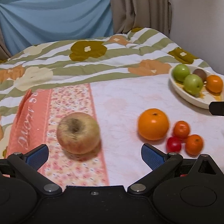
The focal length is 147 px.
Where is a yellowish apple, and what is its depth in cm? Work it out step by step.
Pixel: (78, 132)
Edge pixels: (57, 138), (100, 129)
Size in the image = sqrt((100 - 57)^2 + (138 - 129)^2) = 44 px
Real size: about 7.1 cm
Distance from the camera = focal length * real size / size in the image = 147 * 7.1 / 44 = 23.7 cm
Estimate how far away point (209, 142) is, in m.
0.232
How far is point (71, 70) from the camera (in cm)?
81.7
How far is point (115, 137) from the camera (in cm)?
27.5
